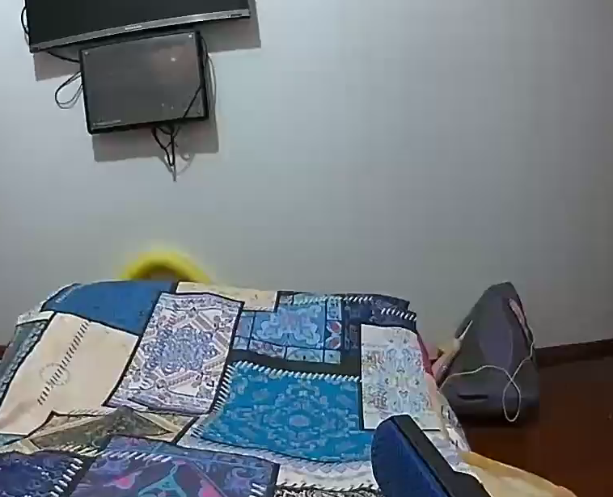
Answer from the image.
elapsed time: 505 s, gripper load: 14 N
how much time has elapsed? 505 s have elapsed.
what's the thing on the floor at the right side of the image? It looks like a dark grey bag with a pale cord hanging over it.
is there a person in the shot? No, there's no person in view.
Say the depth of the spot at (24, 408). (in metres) 0.64 m
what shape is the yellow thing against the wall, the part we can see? The visible part is a curved arch.
